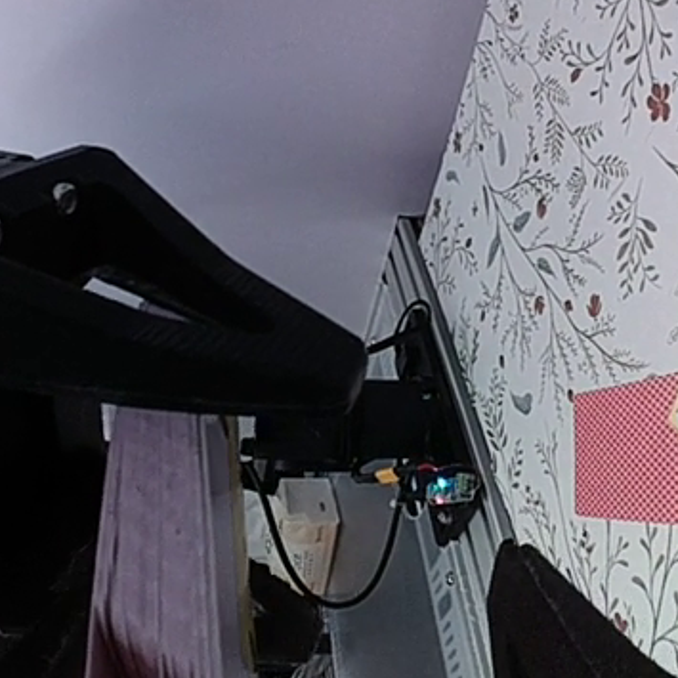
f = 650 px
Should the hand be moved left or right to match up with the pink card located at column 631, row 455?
right
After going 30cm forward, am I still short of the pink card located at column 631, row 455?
Nope
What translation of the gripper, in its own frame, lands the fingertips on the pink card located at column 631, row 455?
14.3cm to the right; 10.5cm down; 13.1cm forward
